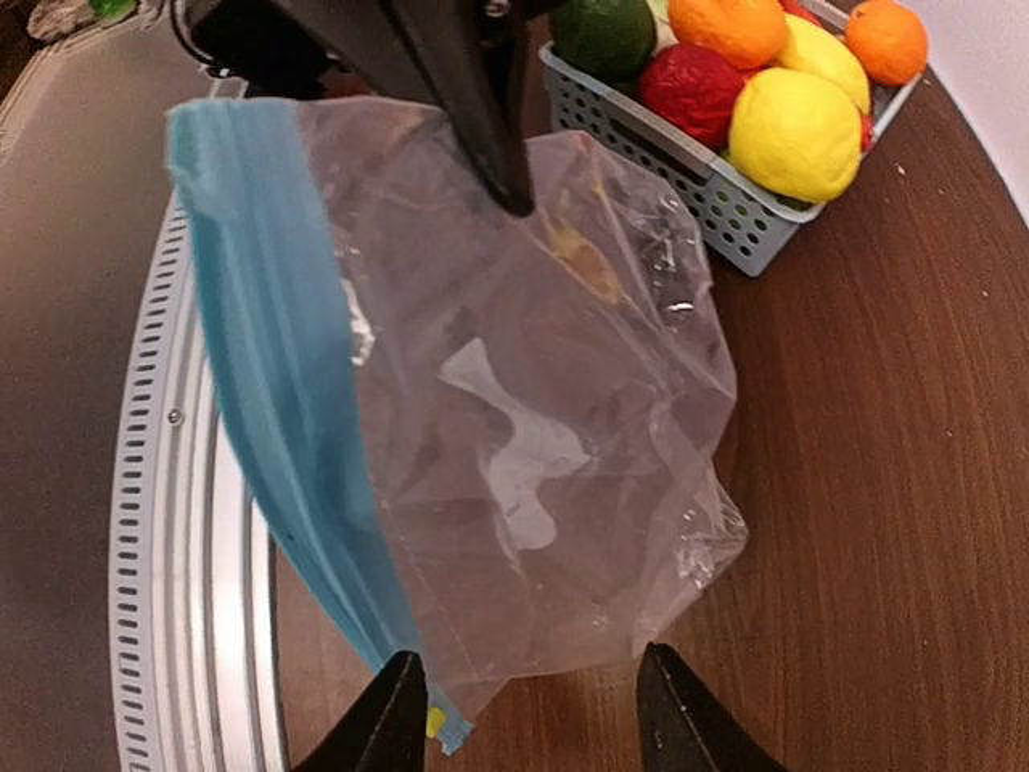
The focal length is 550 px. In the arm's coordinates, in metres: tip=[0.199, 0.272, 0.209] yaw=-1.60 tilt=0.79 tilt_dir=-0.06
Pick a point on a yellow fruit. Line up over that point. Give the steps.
Yellow fruit: pixel (795, 135)
Going straight down, the gripper lands at: (519, 620)
Offset right in the image ≈ 0.136 m
Offset up in the image ≈ 0.211 m
Image right, in the arm's axes = (cos(yaw), sin(yaw)) = (cos(-1.60), sin(-1.60)) = (-0.029, -1.000)
Image up, in the arm's axes = (-sin(yaw), cos(yaw)) = (1.000, -0.029)
Move = offset right × image right + offset up × image up = 0.136 × (-0.029, -1.000) + 0.211 × (1.000, -0.029) = (0.207, -0.142) m
New position = tip + move = (0.199, 0.272) + (0.207, -0.142) = (0.406, 0.130) m
Distance to move = √(0.207² + (-0.142)²) = 0.251 m
Already lined up (within 0.02 m)? 0.251 ≥ 0.02, so no
